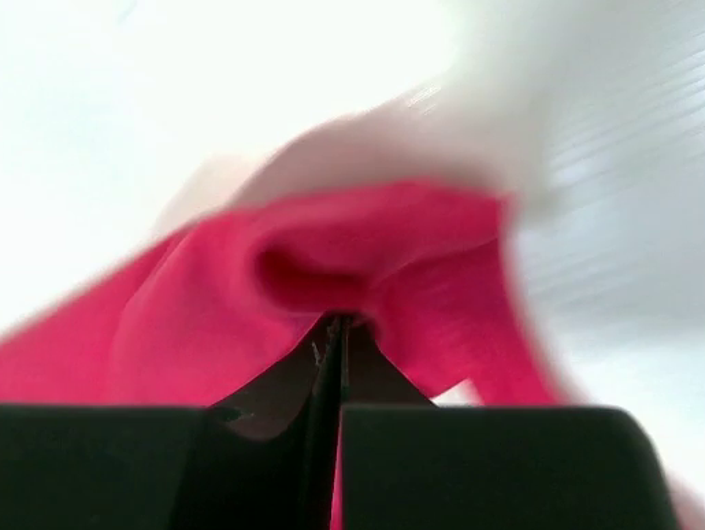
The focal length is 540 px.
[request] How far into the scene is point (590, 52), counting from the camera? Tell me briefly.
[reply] I'd estimate 10.7 centimeters.
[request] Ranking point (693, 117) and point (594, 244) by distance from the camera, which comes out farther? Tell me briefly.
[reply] Point (594, 244) is deeper.
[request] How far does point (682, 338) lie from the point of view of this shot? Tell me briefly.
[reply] Depth: 14.3 centimeters.
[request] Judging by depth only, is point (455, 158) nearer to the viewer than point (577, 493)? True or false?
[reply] false
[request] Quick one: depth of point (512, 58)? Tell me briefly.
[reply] Its depth is about 11.2 centimeters.
